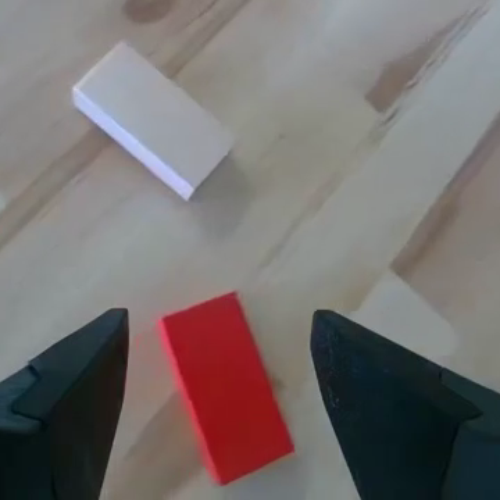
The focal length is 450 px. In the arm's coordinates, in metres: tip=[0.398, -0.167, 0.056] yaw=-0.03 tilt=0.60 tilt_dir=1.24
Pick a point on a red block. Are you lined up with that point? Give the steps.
Red block: at (224, 386)
Where the gripper would land if lowered straight down: (186, 340)
Gap right in the picture ≈ 0.014 m
Gap up in the picture ≈ -0.016 m
Picture right, in the arm's axes = (cos(yaw), sin(yaw)) = (cos(-0.03), sin(-0.03)) = (1.000, -0.030)
Picture up, in the arm's axes = (-sin(yaw), cos(yaw)) = (0.030, 1.000)
Move = gap right × picture right + gap up × picture up = 0.014 × (1.000, -0.030) + (-0.016) × (0.030, 1.000) = (0.014, -0.016) m
Goal = tip + move = (0.398, -0.167) + (0.014, -0.016) = (0.412, -0.183) m
Distance to move = √(0.014² + (-0.016)²) = 0.021 m
Lined up (within 0.02 m)? 0.021 ≥ 0.02, so no
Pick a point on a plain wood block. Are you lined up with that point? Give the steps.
Plain wood block: at (153, 118)
Where the gripper would land if lowered straight down: (186, 340)
Gap right in the picture ≈ -0.013 m
Gap up in the picture ≈ 0.084 m
Picture right, in the arm's axes = (cos(yaw), sin(yaw)) = (cos(-0.03), sin(-0.03)) = (1.000, -0.030)
Picture up, in the arm's axes = (-sin(yaw), cos(yaw)) = (0.030, 1.000)
Move = gap right × picture right + gap up × picture up = -0.013 × (1.000, -0.030) + 0.084 × (0.030, 1.000) = (-0.010, 0.084) m
Goal = tip + move = (0.398, -0.167) + (-0.010, 0.084) = (0.388, -0.083) m
Distance to move = √((-0.010)² + 0.084²) = 0.085 m
Lined up (within 0.02 m)? 0.085 ≥ 0.02, so no
